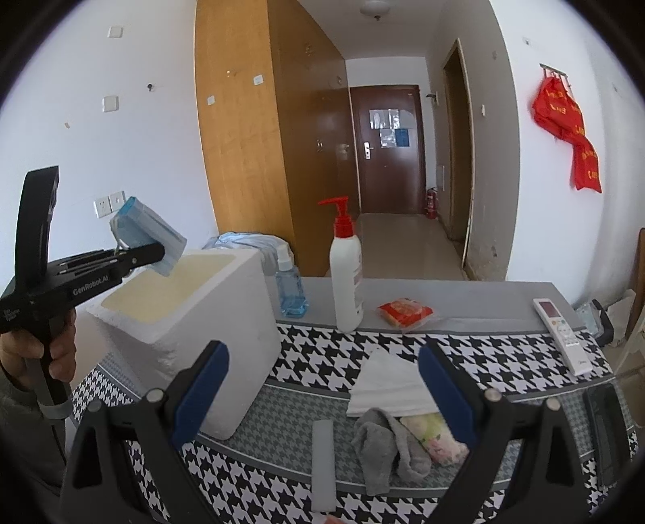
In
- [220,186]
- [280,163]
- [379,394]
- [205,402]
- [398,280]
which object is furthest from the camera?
[220,186]

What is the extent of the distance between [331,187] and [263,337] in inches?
83.65

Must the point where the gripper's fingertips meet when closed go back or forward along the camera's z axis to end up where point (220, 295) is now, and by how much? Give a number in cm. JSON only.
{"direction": "forward", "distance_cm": 9.0}

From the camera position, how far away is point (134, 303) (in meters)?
0.257

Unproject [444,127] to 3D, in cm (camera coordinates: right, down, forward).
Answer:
(141.4, -170.9, 225.0)

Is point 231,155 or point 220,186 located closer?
point 231,155

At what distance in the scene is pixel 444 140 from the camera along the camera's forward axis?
2.386 meters

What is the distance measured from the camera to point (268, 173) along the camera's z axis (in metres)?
1.339

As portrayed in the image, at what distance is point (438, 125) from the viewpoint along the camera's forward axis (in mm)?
2526

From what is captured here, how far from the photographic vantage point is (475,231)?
1.661 m

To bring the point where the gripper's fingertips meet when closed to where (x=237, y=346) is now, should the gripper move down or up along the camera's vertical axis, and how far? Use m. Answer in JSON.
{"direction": "down", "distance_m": 0.041}

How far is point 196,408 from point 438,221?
3603 millimetres

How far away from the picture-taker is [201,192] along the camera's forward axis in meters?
1.420

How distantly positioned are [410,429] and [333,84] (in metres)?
2.967

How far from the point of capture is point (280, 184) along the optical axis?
135.5cm

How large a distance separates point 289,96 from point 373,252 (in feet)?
5.511

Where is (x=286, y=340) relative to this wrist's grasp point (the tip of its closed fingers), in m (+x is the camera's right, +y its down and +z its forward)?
(-0.058, 0.068, 0.247)

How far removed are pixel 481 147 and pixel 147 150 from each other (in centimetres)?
209.2

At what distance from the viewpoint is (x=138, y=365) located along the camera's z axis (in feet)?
0.605

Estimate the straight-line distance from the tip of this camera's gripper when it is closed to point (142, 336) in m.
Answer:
0.144

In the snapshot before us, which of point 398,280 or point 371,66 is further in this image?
point 371,66

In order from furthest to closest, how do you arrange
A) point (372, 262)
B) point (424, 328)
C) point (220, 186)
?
point (372, 262)
point (220, 186)
point (424, 328)

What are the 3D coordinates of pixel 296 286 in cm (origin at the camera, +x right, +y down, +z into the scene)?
(-4.3, 2.0, 41.1)

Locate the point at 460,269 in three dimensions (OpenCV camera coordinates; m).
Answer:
(1.225, -0.048, 1.967)

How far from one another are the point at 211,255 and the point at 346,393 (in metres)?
0.241

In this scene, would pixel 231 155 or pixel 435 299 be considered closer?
pixel 435 299

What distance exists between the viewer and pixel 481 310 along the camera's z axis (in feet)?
1.209
